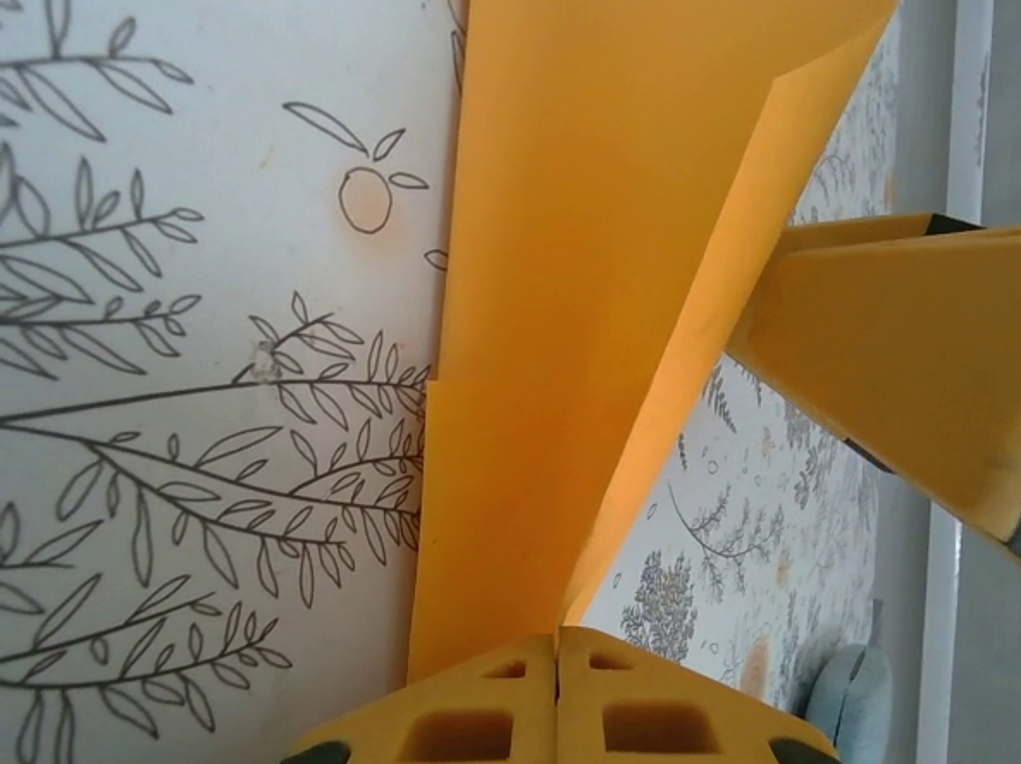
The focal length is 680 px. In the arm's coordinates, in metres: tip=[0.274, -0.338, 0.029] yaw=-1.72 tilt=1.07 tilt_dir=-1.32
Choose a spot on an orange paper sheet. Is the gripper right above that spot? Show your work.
Orange paper sheet: pixel (644, 138)
Spot straight below the gripper: (455, 638)
Error right in the picture ≈ 0.003 m
Error up in the picture ≈ 0.069 m
Picture right, in the arm's axes = (cos(yaw), sin(yaw)) = (cos(-1.72), sin(-1.72)) = (-0.149, -0.989)
Picture up, in the arm's axes = (-sin(yaw), cos(yaw)) = (0.989, -0.149)
Move = error right × picture right + error up × picture up = 0.003 × (-0.149, -0.989) + 0.069 × (0.989, -0.149) = (0.068, -0.013) m
New position = tip + move = (0.274, -0.338) + (0.068, -0.013) = (0.342, -0.351) m
Length of the move = √(0.068² + (-0.013)²) = 0.069 m
Lined up (within 0.02 m)? 0.069 ≥ 0.02, so no
